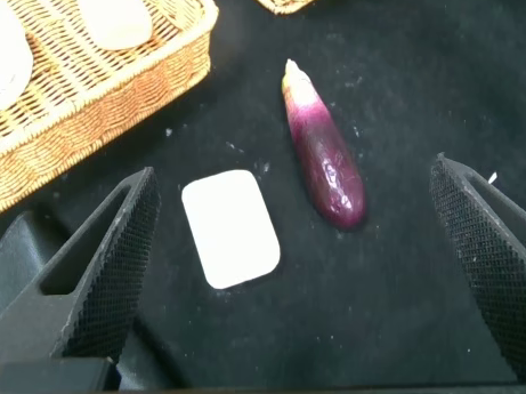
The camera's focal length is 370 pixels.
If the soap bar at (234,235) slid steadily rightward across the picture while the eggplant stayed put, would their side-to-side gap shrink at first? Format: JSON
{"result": "yes"}
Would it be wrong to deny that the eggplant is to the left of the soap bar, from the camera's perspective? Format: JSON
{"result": "no"}
